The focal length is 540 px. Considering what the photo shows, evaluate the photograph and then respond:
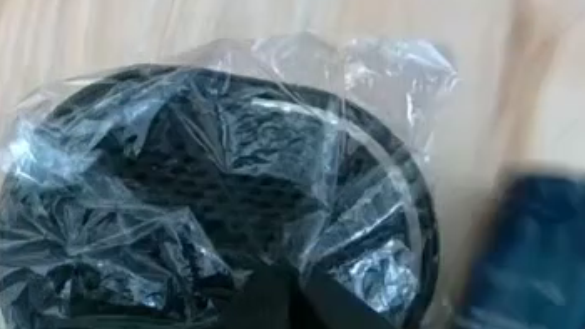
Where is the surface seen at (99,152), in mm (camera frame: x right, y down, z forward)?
(-44, -3, 120)

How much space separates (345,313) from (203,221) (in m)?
0.044

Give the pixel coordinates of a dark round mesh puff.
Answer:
(204, 246)

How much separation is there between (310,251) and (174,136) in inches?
1.56

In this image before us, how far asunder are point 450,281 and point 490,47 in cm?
6.7

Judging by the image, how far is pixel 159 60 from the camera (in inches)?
5.94

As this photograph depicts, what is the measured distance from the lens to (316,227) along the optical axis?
0.116 meters

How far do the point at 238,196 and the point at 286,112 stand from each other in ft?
0.072

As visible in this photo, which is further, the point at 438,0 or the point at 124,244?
the point at 438,0

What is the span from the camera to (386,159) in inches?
4.88

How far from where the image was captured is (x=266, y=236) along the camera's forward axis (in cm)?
11.4

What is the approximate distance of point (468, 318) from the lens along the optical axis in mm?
126

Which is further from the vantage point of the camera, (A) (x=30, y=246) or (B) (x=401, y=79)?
(B) (x=401, y=79)

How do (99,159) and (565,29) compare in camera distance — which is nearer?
(99,159)

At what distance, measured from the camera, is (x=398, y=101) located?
0.150 m

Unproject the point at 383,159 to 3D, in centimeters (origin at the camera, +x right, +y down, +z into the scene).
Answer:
(2.0, -0.1, 12.4)

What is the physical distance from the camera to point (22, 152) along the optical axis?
0.122 metres

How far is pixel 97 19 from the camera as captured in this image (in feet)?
0.497
